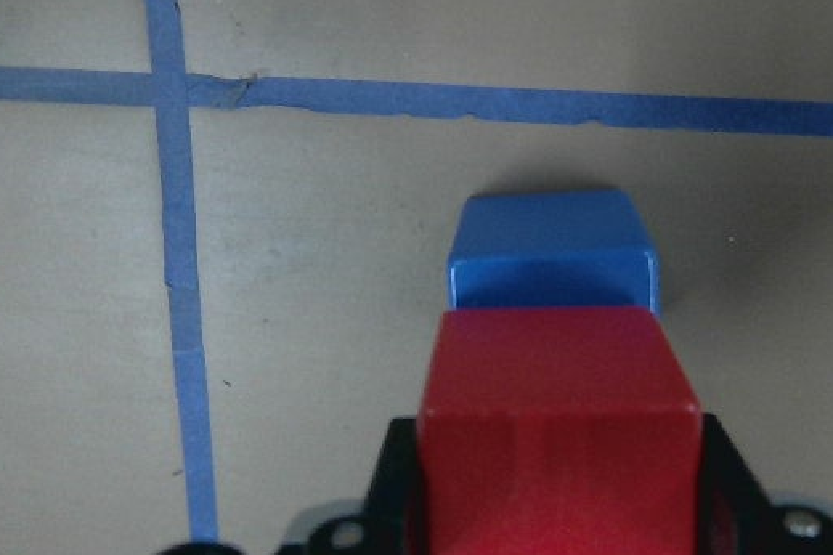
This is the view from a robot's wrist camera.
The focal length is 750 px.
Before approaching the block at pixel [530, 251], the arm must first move 4 mm left and 40 mm up.
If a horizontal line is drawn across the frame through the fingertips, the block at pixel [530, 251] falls above it.
